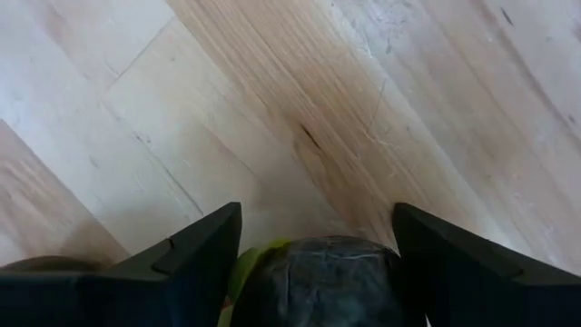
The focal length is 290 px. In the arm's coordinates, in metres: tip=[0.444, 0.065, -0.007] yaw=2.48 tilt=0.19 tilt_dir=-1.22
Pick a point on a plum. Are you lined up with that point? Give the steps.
Plum: pixel (318, 282)
Where the gripper would land: (320, 213)
Offset right in the image ~ 0.002 m
Offset up in the image ~ -0.001 m
Image right, in the arm's axes = (cos(yaw), sin(yaw)) = (cos(2.48), sin(2.48)) = (-0.789, 0.614)
Image up, in the arm's axes = (-sin(yaw), cos(yaw)) = (-0.614, -0.789)
Move = offset right * image right + offset up * image up = 0.002 * (-0.789, 0.614) + (-0.001) * (-0.614, -0.789) = (-0.001, 0.002) m
Target = tip + move = (0.444, 0.065) + (-0.001, 0.002) = (0.443, 0.067) m
Distance to move = sqrt((-0.001)**2 + 0.002**2) = 0.002 m
Lined up (within 0.02 m)? 0.002 < 0.02, so yes
